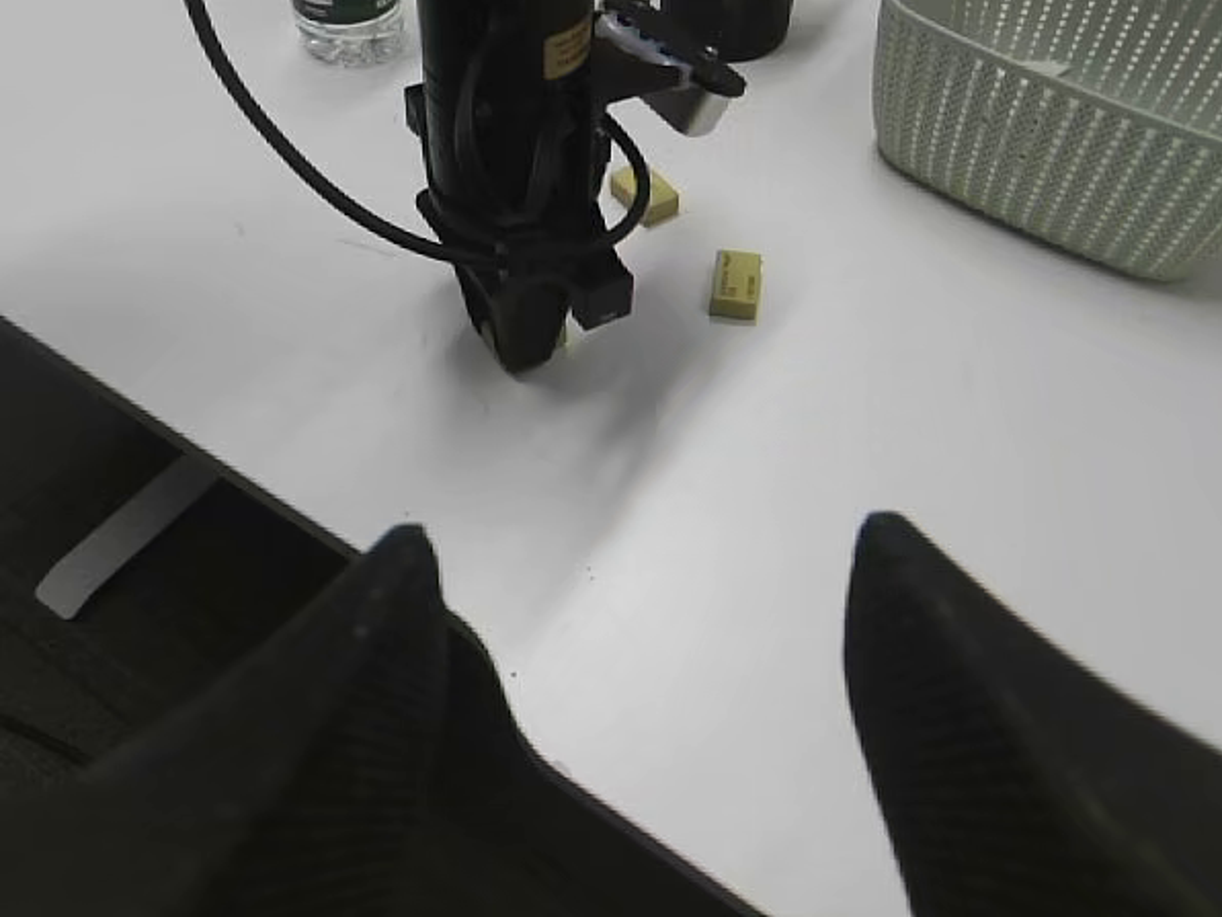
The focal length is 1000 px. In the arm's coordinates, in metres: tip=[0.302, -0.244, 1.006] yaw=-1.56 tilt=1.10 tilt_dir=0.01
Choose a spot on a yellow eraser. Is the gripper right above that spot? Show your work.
Yellow eraser: at (735, 292)
Spot straight below the gripper: below the picture
Error right in the picture: about 0.044 m
Error up in the picture: about 0.257 m
Picture right, in the arm's axes = (cos(yaw), sin(yaw)) = (cos(-1.56), sin(-1.56)) = (0.011, -1.000)
Picture up, in the arm's axes = (-sin(yaw), cos(yaw)) = (1.000, 0.011)
Move = error right * picture right + error up * picture up = 0.044 * (0.011, -1.000) + 0.257 * (1.000, 0.011) = (0.257, -0.041) m
New position = tip + move = (0.302, -0.244) + (0.257, -0.041) = (0.559, -0.285) m
Length of the move = sqrt(0.257^2 + (-0.041)^2) = 0.260 m
Lined up (within 0.02 m)? 0.260 >= 0.02, so no
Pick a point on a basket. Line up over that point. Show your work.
Basket: at (1151, 158)
Spot straight below the gripper: below the picture
Error right in the picture: about 0.215 m
Error up in the picture: about 0.278 m
Picture right, in the arm's axes = (cos(yaw), sin(yaw)) = (cos(-1.56), sin(-1.56)) = (0.011, -1.000)
Picture up, in the arm's axes = (-sin(yaw), cos(yaw)) = (1.000, 0.011)
Move = error right * picture right + error up * picture up = 0.215 * (0.011, -1.000) + 0.278 * (1.000, 0.011) = (0.280, -0.212) m
New position = tip + move = (0.302, -0.244) + (0.280, -0.212) = (0.582, -0.456) m
Length of the move = sqrt(0.280^2 + (-0.212)^2) = 0.351 m
Lined up before the move (within 0.02 m)? 0.351 >= 0.02, so no
